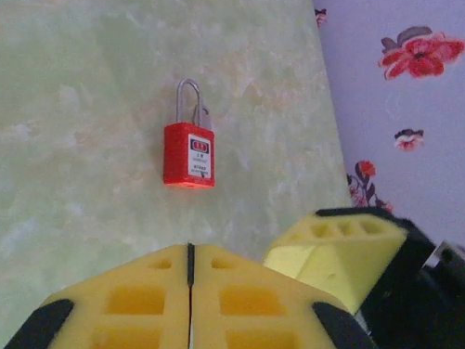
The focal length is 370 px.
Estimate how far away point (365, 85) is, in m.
0.641
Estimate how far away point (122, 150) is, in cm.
24.5
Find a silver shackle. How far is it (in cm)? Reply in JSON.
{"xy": [188, 81], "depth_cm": 29.7}
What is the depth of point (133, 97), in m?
0.261
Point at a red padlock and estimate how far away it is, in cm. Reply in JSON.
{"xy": [188, 160], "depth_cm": 26.5}
